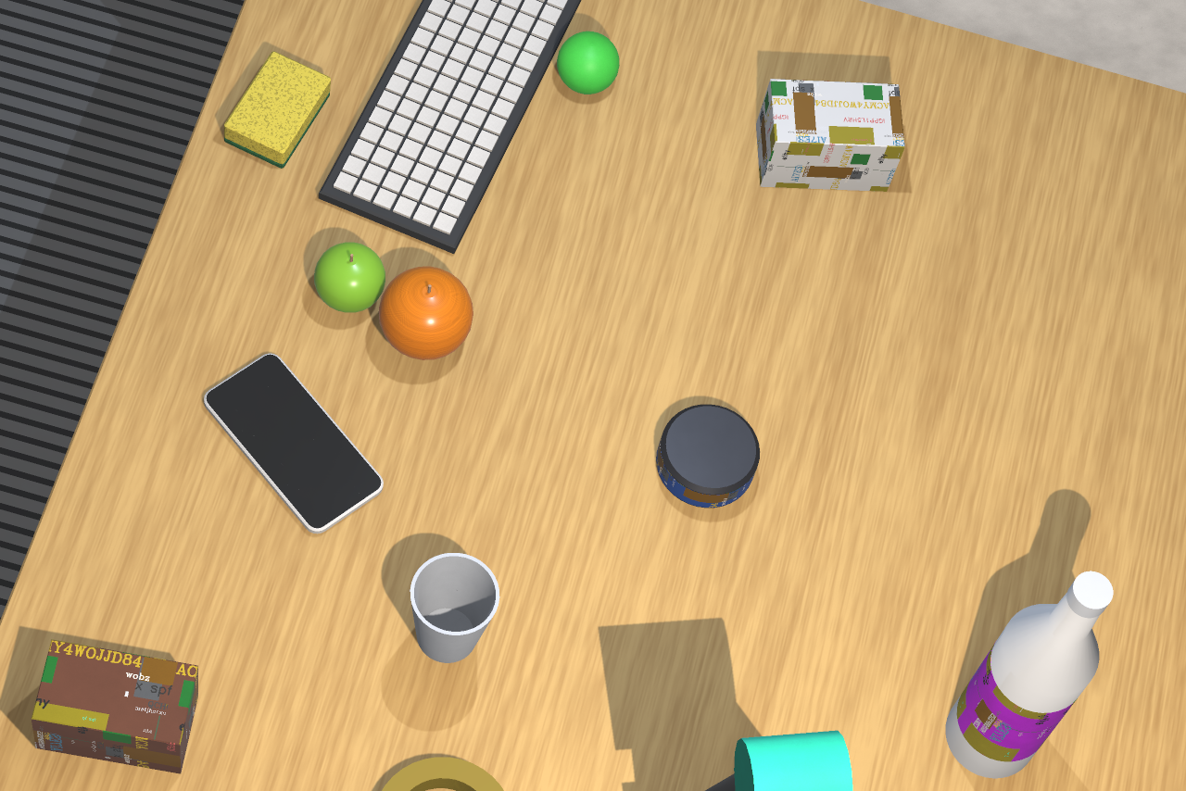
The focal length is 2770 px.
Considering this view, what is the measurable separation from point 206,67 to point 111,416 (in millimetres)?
1065

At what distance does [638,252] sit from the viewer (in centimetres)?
245.4

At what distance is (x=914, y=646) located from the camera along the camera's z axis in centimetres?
231.1

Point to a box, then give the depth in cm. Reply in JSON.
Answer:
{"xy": [829, 135], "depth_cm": 244.4}

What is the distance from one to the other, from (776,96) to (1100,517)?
0.465 m

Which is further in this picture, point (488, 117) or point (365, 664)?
point (488, 117)

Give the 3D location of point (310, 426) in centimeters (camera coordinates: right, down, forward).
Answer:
(-23.7, 2.6, 232.7)

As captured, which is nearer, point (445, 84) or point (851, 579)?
point (851, 579)

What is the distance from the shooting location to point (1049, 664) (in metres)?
2.082

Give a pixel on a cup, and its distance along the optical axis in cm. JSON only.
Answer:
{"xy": [452, 605], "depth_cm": 226.6}

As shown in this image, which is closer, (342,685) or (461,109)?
(342,685)

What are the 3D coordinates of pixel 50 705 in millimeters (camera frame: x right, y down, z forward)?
(-416, 238, 2125)

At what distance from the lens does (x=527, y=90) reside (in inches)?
98.48

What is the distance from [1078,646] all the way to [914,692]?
24.8 cm

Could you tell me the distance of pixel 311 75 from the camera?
2464mm

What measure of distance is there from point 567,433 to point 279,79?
415mm

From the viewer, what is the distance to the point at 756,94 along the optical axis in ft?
8.357

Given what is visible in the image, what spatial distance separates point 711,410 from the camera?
2.350 m

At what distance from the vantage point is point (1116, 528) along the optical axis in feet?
7.826
